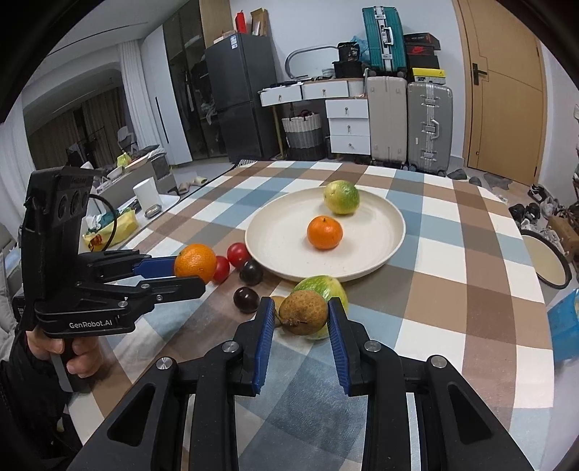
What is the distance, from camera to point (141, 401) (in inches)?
1.83

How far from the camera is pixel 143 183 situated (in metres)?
0.683

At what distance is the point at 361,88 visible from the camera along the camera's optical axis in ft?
4.573

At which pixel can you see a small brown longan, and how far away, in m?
[303,312], 0.115 m

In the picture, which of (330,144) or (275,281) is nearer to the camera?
(275,281)

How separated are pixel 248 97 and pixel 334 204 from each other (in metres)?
2.118

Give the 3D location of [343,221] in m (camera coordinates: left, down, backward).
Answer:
(-0.063, -0.042, -0.319)

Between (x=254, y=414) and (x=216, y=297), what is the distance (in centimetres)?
14.3

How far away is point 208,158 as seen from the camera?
2715 millimetres

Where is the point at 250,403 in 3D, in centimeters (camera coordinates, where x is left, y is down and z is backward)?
(4.0, 12.4, -14.7)

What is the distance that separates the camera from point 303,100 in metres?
1.665

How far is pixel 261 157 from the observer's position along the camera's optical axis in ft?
7.126

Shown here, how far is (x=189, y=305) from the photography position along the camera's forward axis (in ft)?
0.783

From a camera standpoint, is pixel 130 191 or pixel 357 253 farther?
pixel 130 191

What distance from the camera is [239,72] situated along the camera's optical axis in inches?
63.04

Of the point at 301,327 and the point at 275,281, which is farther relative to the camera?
the point at 275,281

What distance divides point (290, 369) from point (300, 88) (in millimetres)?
2083

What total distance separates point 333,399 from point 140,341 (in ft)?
0.742
